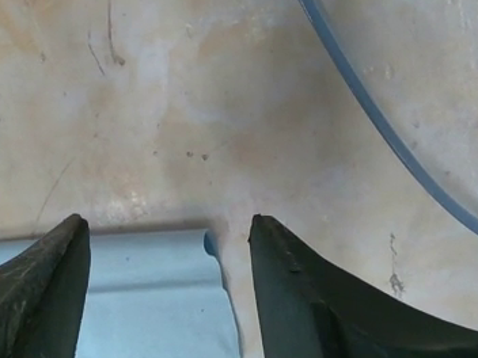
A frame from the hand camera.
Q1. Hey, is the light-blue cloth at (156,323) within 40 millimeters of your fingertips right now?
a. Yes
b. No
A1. b

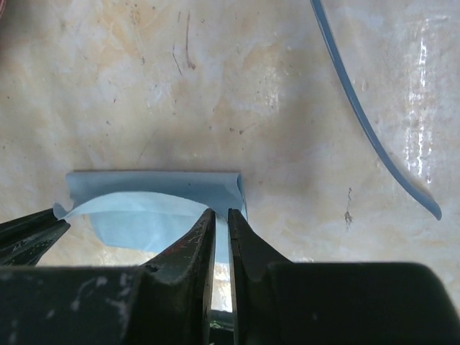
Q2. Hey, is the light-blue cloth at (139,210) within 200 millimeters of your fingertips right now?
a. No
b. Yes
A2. b

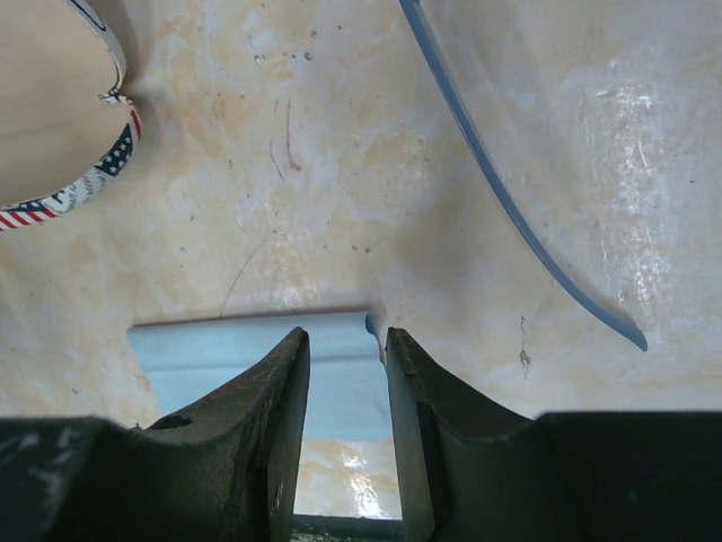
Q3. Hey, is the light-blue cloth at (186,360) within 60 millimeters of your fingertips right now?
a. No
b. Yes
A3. a

